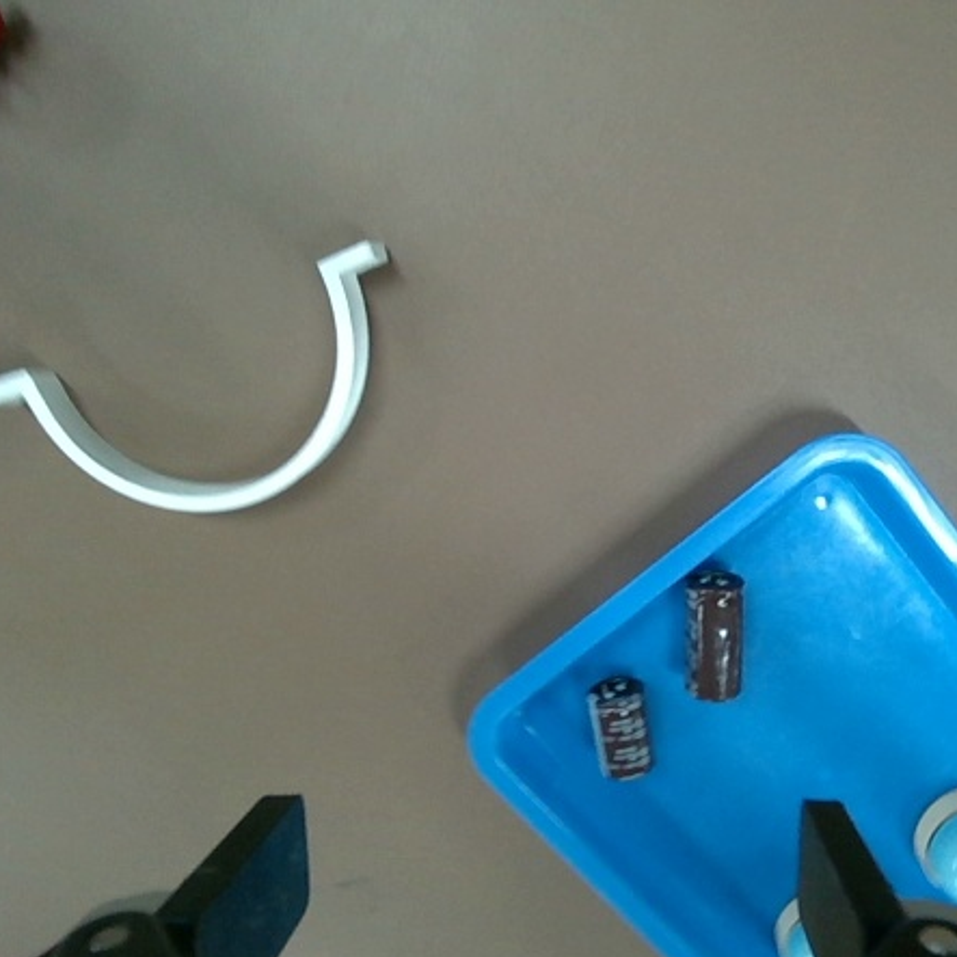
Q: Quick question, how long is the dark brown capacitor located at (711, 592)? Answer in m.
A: 0.065 m
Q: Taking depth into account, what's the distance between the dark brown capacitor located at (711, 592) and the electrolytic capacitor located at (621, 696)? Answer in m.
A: 0.072 m
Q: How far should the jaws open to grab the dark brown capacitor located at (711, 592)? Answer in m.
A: 0.027 m
